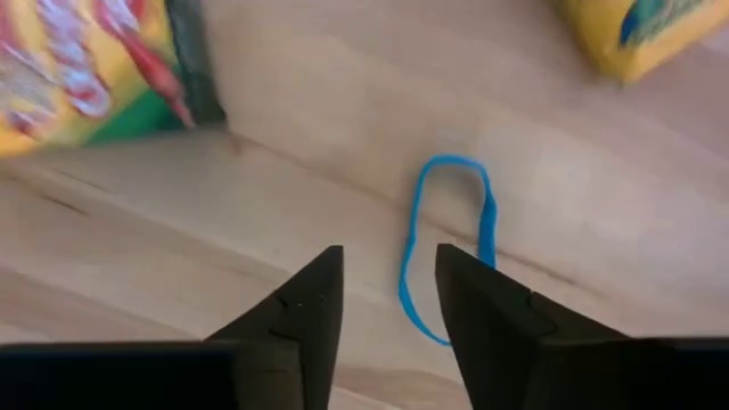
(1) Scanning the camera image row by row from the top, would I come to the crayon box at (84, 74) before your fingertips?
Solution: yes
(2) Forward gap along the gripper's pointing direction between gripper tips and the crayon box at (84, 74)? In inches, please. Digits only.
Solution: 0.8
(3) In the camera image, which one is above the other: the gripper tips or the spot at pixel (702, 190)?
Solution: the spot at pixel (702, 190)
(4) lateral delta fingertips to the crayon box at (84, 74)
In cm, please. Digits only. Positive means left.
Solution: +9.4
